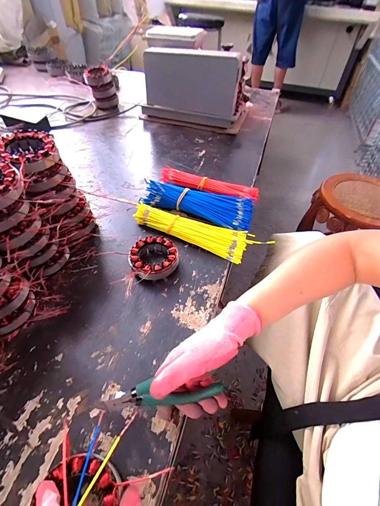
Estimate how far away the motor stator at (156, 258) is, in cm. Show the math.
Endpoints: (127, 258), (178, 258)
Physical size: about 9.4 cm
Size in pixels = 178 - 127 = 51 px
Focal length: about 270 px
Distance from the camera = focal length * physical size / size in pixels = 270 * 9.4 / 51 = 49.8 cm
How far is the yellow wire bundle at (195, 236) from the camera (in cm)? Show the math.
Endpoints: (136, 204), (258, 244)
Physical size: about 26.4 cm
Size in pixels = sqrt((258 - 136)^2 + (244 - 204)^2) = 128 px
Distance from the camera = focal length * physical size / size in pixels = 270 * 26.4 / 128 = 55.7 cm
